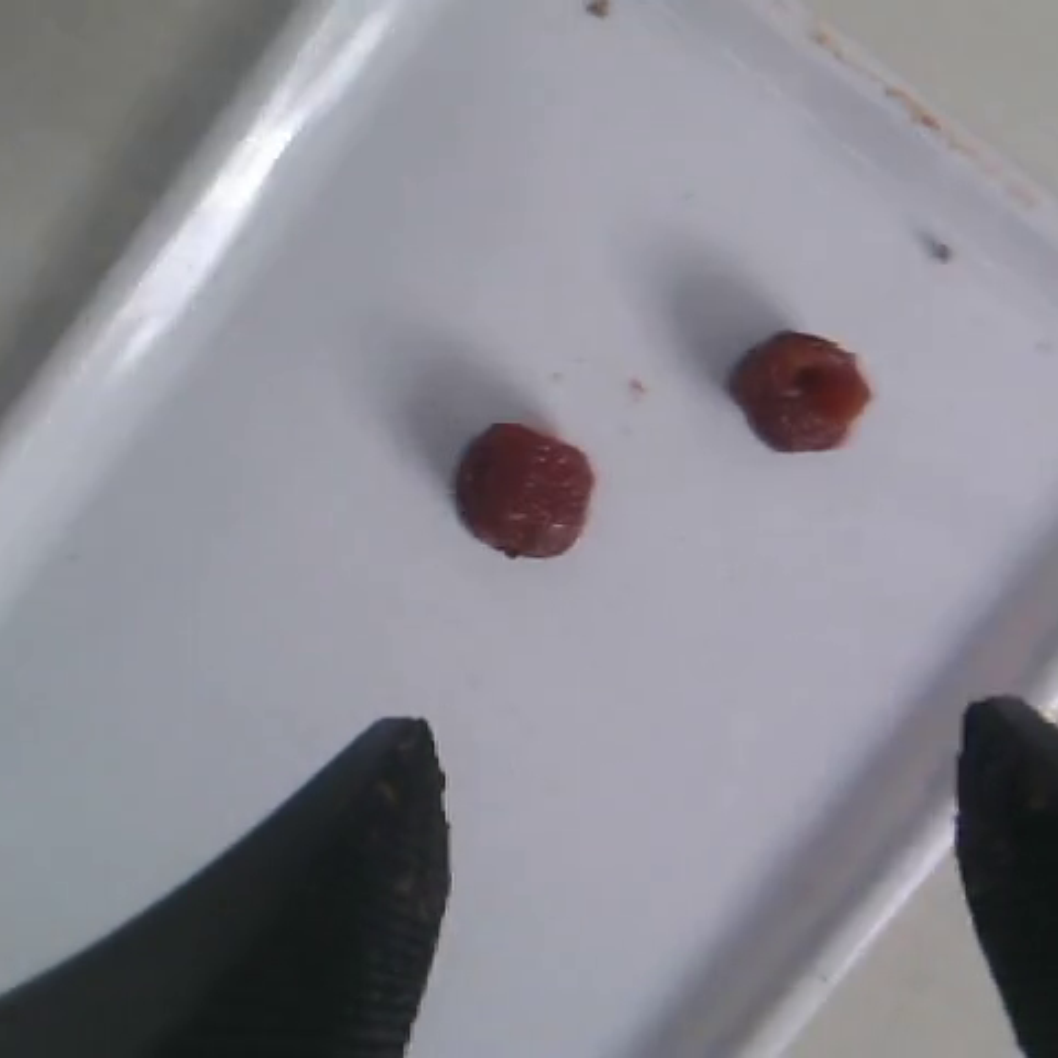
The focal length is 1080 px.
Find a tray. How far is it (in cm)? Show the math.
Location: (468, 214)
Endpoints: (106, 285), (907, 892)
Size in pixels = √((907 - 106)² + (892 - 285)²) = 1005 px
Real size ≈ 20.3 cm
Distance = focal length · real size / size in pixels = 1080 · 20.3 / 1005 = 21.8 cm
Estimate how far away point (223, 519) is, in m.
0.227
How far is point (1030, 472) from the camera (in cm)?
21.9
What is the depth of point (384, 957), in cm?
10.0
